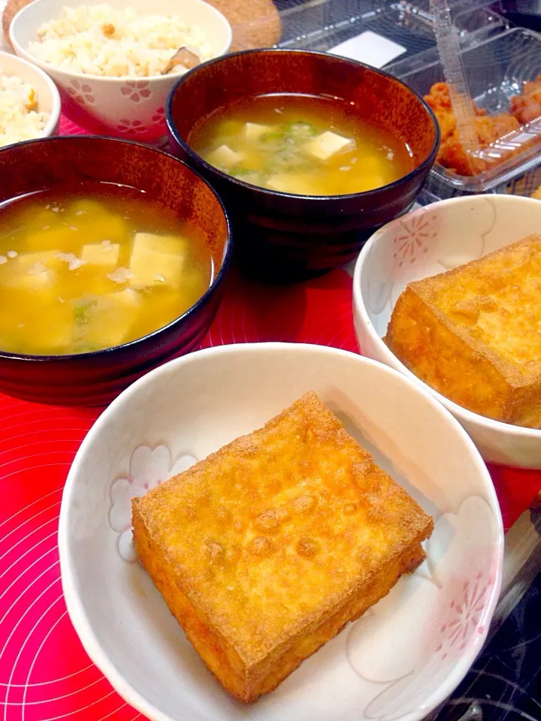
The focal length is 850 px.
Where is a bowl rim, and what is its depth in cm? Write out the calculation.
Position in the image: (294, 196)
Opposite edges: (165, 110), (438, 144)
Size in the image = √((438 − 165)² + (144 − 110)²) = 275 px
Actual size ≈ 11.3 cm
Distance = focal length × actual size / size in the image = 850 × 11.3 / 275 = 34.9 cm
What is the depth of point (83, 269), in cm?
33.9
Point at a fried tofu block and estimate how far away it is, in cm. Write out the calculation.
Position in the image: (276, 544)
Opposite edges: (179, 622), (376, 465)
Size in the image = √((376 − 179)² + (622 − 465)²) = 252 px
Actual size ≈ 8.4 cm
Distance = focal length × actual size / size in the image = 850 × 8.4 / 252 = 28.3 cm
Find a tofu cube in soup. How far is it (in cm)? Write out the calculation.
Position in the image: (108, 318)
Opposite edges: (82, 334), (141, 299)
Size in the image = √((141 − 82)² + (334 − 299)²) = 69 px
Actual size ≈ 2.7 cm
Distance = focal length × actual size / size in the image = 850 × 2.7 / 69 = 33.3 cm
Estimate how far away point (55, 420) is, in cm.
33.9
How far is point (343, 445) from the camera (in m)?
0.30
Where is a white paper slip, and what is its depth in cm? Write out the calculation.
Position in the image: (369, 49)
Opposite edges: (331, 47), (405, 51)
Size in the image = √((405 − 331)² + (51 − 47)²) = 74 px
Actual size ≈ 4.6 cm
Distance = focal length × actual size / size in the image = 850 × 4.6 / 74 = 52.8 cm
